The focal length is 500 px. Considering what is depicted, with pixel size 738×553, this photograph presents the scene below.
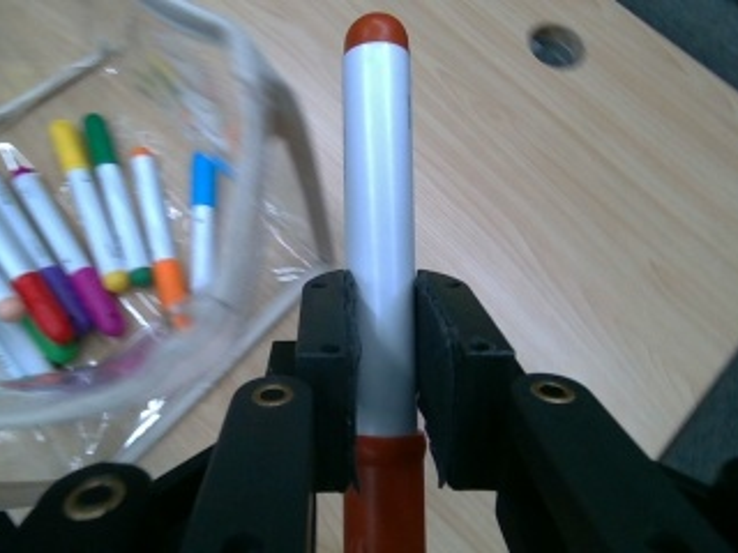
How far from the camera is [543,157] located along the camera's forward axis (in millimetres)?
391

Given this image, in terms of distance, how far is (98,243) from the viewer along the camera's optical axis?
0.30 meters

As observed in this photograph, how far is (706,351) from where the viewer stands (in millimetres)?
354

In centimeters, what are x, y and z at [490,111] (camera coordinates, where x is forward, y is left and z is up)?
(39.9, -9.4, 12.9)

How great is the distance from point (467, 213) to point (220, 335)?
191 millimetres

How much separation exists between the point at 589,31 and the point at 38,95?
0.45m

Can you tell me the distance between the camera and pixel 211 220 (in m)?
0.32

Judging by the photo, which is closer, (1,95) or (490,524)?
(490,524)

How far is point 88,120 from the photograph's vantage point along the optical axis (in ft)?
1.09

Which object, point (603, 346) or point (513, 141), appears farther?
point (513, 141)

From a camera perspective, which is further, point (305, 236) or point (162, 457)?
point (305, 236)

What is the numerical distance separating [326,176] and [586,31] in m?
0.27

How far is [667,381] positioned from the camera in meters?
0.34

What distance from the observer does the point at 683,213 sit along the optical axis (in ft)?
1.28

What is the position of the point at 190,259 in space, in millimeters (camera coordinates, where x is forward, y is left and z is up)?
(320, 117, 11)

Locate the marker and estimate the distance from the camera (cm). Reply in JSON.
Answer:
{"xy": [377, 220], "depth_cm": 9.4}

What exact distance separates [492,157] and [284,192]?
0.520 ft

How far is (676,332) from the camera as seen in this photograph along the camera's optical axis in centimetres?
35.6
